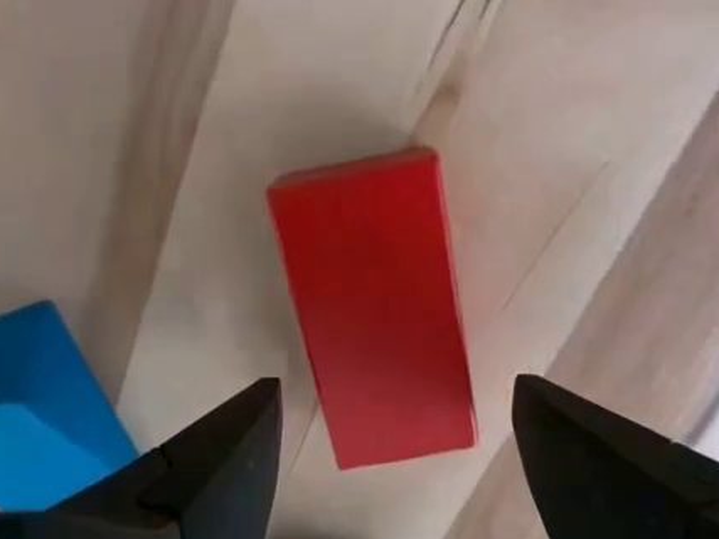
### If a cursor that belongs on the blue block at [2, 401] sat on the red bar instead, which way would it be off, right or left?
right

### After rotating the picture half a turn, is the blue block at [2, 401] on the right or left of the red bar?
right

